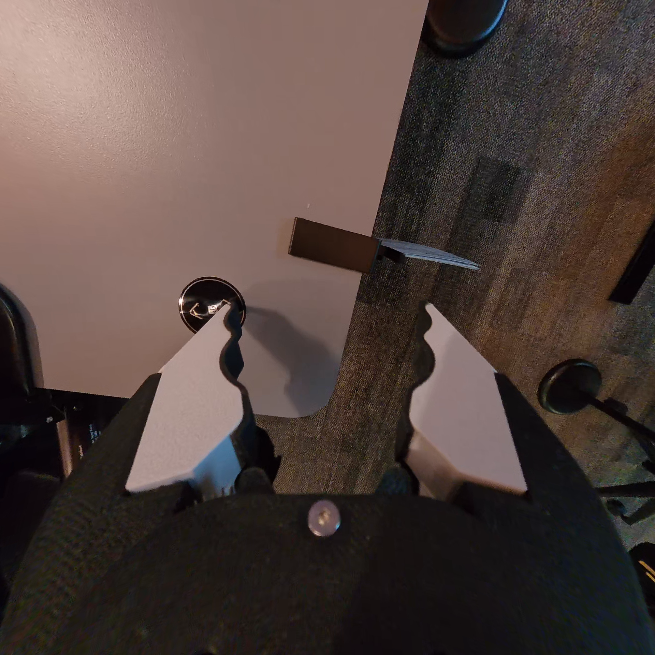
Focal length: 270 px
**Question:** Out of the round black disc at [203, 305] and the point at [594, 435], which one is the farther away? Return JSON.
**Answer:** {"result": "point at [594, 435]"}

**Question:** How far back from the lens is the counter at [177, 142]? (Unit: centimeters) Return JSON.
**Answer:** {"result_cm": 12.4}

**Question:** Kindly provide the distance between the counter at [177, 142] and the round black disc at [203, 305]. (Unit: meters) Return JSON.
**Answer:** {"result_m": 0.076}

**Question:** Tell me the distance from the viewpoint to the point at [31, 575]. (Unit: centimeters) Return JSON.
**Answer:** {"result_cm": 4.5}

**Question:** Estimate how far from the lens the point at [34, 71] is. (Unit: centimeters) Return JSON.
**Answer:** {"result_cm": 11.3}

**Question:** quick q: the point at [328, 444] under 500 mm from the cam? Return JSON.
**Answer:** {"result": false}

